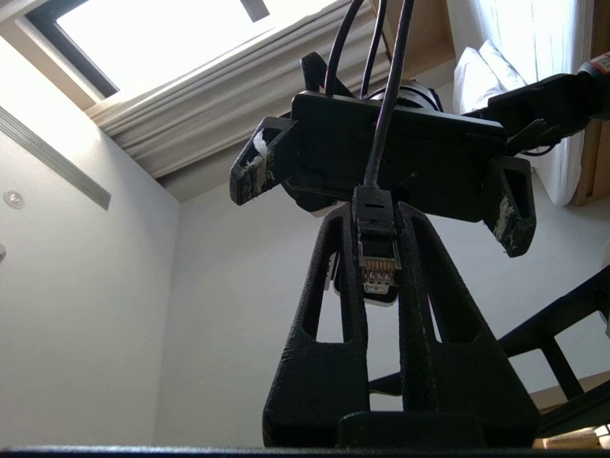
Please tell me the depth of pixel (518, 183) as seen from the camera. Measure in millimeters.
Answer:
185 mm
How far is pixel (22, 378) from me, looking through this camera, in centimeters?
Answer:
227.4 cm
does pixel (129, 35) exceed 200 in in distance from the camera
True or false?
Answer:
False
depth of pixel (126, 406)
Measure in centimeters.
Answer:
258.9 cm
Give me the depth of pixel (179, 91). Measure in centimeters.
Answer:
338.0 cm
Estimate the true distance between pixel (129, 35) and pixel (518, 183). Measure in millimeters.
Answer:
3367 mm
